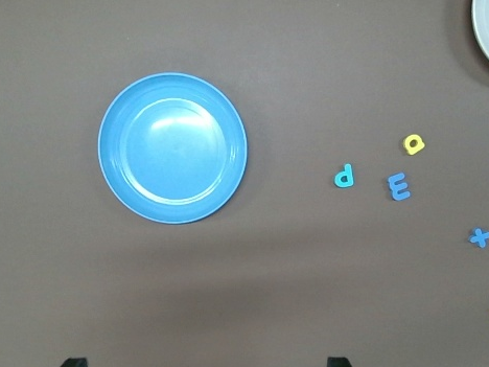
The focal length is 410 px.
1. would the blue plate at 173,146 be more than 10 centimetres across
yes
